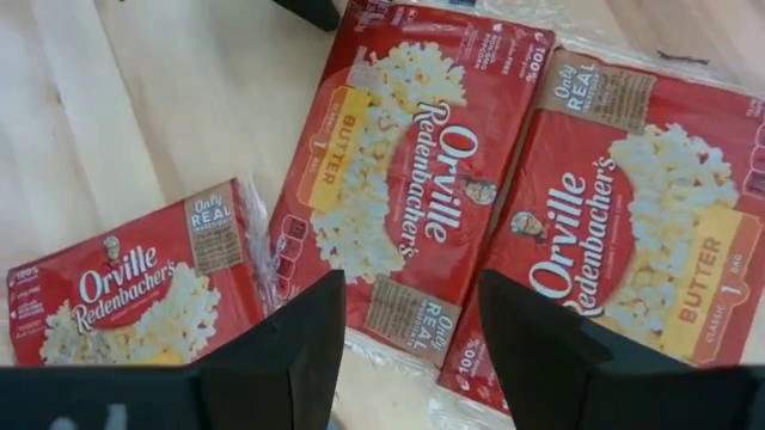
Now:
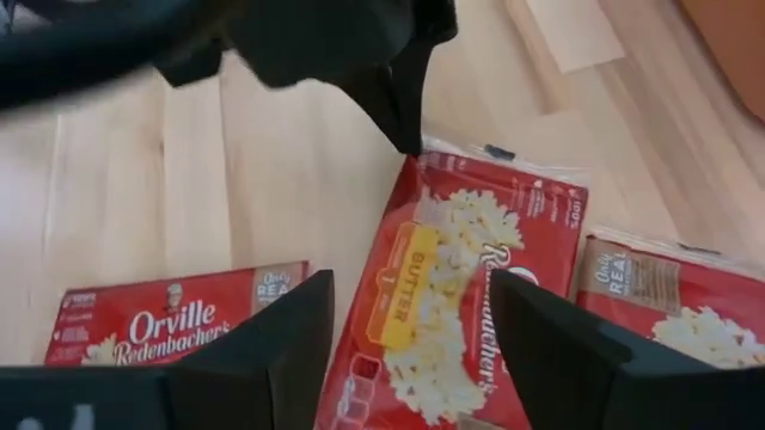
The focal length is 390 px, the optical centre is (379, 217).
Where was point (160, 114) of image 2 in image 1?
[44, 59]
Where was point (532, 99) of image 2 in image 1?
out of view
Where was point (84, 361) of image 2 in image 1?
[47, 332]
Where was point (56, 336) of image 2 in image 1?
[13, 315]
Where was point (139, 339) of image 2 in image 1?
[92, 299]
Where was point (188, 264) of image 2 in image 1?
[121, 213]
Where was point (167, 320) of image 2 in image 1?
[113, 273]
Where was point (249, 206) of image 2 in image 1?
[164, 136]
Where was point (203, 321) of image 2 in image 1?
[148, 266]
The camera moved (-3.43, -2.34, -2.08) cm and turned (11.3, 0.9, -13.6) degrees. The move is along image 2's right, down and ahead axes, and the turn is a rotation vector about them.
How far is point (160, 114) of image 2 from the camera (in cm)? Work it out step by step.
Match in image 1: (44, 59)
Lens distortion: small
Corrected for the turn = (44, 59) rotated by (-11.3, -0.9, 13.6) degrees = (94, 72)
Shift in x = 94 - 160 = -66 px
Pixels from centre = 94 - 379 = -285 px
Depth = (focal length · move right - pixels from centre · move ahead) / shift = (390 · (-3.43) - (-285) · (-2.08)) / (-66) = (-1337.7 - 592.8) / (-66) = -1930.5 / (-66) = 29.2 cm
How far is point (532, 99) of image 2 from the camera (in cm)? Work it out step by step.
Match in image 1: out of view, so can't triangulate
Estimated depth ≈ 24.4 cm
